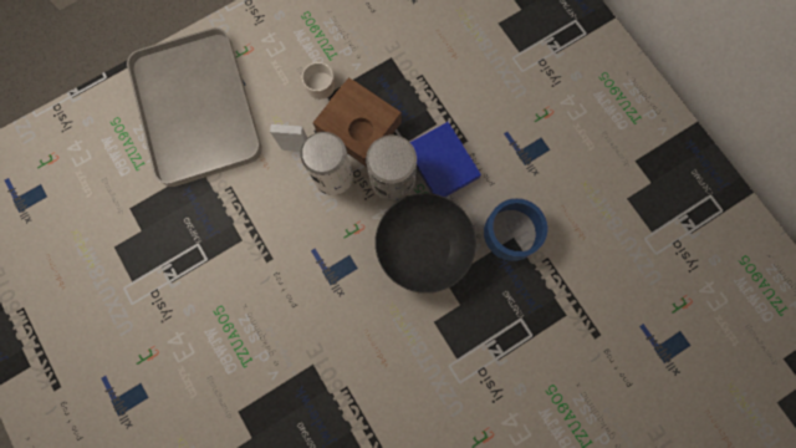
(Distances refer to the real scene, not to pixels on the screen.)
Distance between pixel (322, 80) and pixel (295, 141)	14.0cm
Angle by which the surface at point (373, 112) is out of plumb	89 deg
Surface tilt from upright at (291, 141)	0 deg
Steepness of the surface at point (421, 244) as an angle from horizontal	0 deg
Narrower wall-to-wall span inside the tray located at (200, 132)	17.1cm
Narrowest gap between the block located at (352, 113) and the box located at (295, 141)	2.3cm
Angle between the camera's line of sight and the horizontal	78 deg
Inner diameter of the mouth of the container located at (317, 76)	4.8cm
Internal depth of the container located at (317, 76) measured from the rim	3.1cm
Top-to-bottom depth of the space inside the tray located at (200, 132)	1.8cm
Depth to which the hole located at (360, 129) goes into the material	1.7cm
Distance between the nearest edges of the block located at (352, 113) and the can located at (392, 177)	1.0cm
